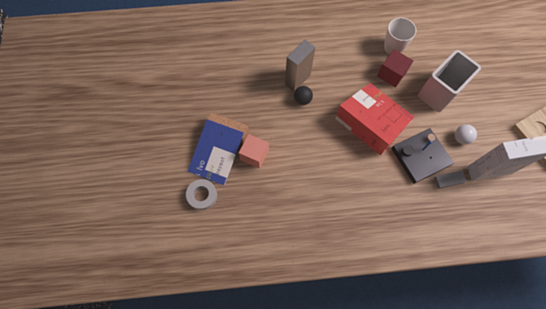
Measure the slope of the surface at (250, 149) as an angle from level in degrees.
0
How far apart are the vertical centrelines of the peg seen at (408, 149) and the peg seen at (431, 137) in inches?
2
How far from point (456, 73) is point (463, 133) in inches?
6
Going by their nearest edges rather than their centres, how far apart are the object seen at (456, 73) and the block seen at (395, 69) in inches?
2
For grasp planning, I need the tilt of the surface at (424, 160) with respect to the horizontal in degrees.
0
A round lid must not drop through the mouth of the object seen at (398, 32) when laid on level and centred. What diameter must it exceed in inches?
2
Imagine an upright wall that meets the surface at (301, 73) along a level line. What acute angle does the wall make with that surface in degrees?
0
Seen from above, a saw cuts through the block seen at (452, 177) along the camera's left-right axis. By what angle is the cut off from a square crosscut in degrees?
77
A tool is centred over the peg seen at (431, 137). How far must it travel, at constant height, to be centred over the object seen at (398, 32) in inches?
10
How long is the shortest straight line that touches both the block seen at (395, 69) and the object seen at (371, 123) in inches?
1
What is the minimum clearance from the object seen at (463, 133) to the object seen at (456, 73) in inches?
2
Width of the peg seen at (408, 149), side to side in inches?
1
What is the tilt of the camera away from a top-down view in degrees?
20
